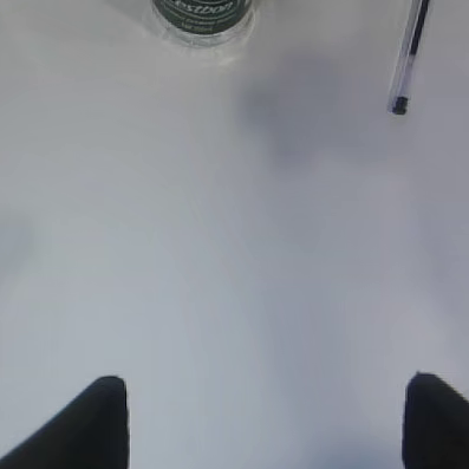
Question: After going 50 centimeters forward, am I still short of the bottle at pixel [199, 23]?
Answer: No

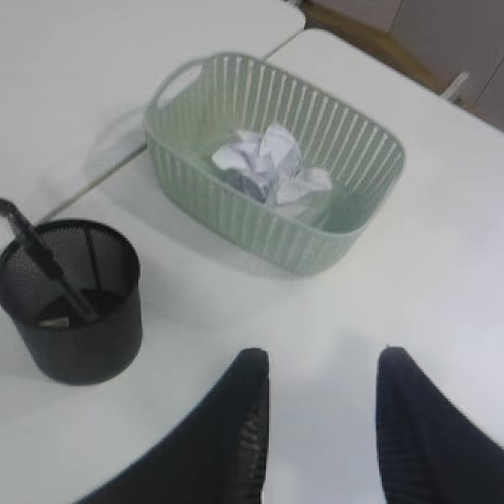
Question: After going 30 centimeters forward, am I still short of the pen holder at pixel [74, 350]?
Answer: No

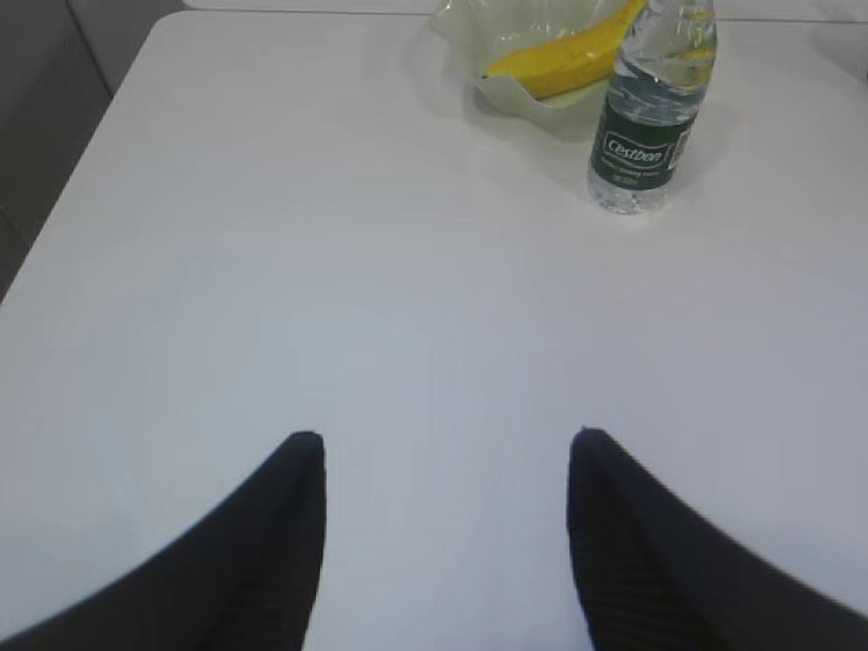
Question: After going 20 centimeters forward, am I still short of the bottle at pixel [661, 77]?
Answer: Yes

